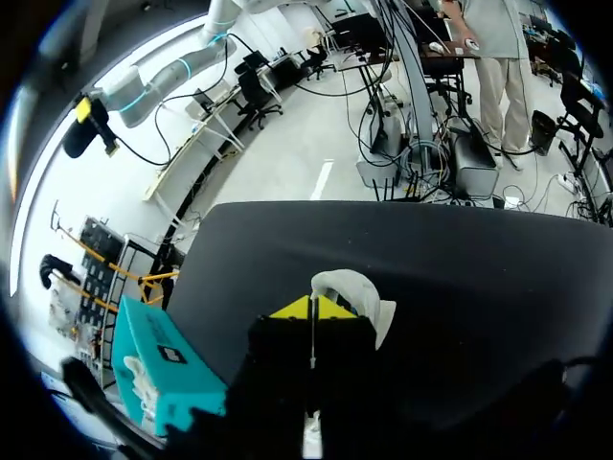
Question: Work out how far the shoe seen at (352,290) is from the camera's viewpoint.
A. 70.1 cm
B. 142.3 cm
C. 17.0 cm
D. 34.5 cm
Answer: C. 17.0 cm

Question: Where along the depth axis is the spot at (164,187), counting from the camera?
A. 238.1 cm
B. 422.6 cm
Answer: A. 238.1 cm

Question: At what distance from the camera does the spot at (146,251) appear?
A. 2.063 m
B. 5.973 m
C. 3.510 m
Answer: A. 2.063 m

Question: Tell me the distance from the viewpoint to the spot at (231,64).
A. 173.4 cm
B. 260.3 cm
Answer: B. 260.3 cm

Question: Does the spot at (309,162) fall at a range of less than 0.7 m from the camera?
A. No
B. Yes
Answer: A. No

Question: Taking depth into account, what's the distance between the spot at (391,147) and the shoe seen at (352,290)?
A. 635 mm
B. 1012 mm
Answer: B. 1012 mm

